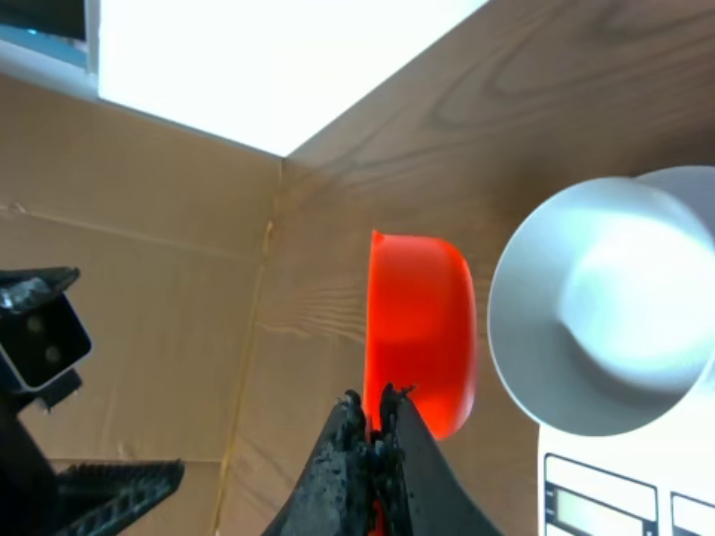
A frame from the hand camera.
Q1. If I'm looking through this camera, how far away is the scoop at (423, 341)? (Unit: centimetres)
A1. 12 centimetres

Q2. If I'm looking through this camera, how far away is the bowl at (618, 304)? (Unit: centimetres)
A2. 25 centimetres

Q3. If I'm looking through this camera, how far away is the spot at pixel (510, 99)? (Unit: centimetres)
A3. 42 centimetres

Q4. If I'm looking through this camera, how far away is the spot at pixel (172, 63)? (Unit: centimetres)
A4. 71 centimetres

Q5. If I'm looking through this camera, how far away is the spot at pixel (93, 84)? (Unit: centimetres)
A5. 81 centimetres

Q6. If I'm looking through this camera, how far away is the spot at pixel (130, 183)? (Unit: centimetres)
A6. 86 centimetres

